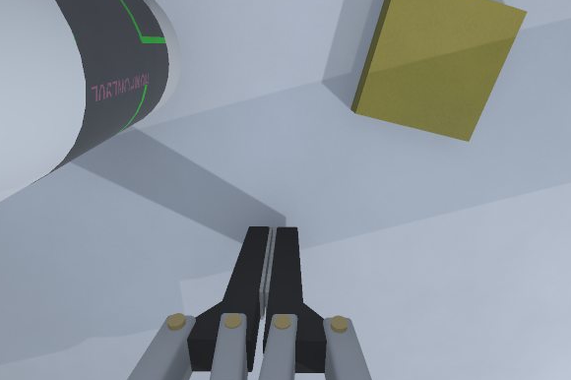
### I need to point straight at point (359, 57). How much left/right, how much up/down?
right by 3.2 centimeters / up by 7.2 centimeters

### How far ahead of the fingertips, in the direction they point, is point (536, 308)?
1.2 centimeters

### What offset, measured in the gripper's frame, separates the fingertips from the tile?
right by 5.6 centimeters / up by 7.2 centimeters / back by 0.0 centimeters

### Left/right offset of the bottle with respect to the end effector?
left by 2.4 centimeters

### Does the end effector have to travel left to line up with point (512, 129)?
no

